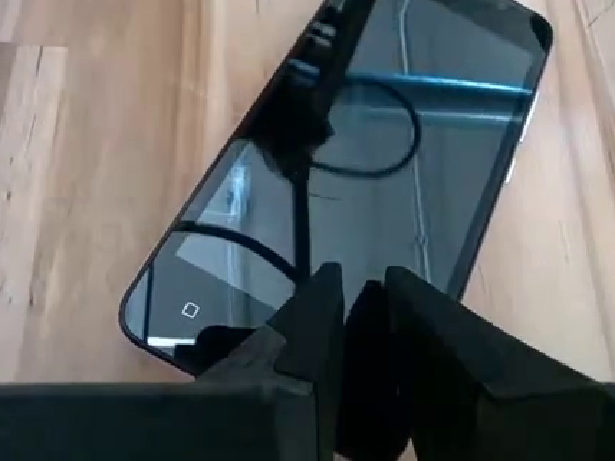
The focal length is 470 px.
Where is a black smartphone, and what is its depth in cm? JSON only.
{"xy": [359, 171], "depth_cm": 12.9}
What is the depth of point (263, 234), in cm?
12.0
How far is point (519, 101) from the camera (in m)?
0.150
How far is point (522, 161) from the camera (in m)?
0.150
